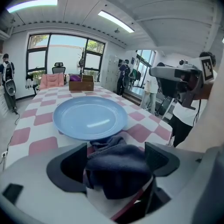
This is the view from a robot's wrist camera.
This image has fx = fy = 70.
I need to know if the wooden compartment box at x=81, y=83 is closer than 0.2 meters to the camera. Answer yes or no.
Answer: no
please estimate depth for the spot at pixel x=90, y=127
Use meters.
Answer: Approximately 0.19 meters.
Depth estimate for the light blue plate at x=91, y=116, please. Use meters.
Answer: Around 0.24 meters.
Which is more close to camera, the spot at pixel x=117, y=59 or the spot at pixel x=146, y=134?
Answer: The spot at pixel x=146, y=134 sits closer.
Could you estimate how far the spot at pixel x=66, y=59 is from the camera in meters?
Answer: The camera is 2.11 meters from the spot at pixel x=66, y=59.
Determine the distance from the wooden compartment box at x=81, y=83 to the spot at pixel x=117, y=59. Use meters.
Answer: Estimated: 3.41 meters.
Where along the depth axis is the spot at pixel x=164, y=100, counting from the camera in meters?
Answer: The depth is 2.14 meters.
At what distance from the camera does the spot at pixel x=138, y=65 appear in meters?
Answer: Its depth is about 4.14 meters.
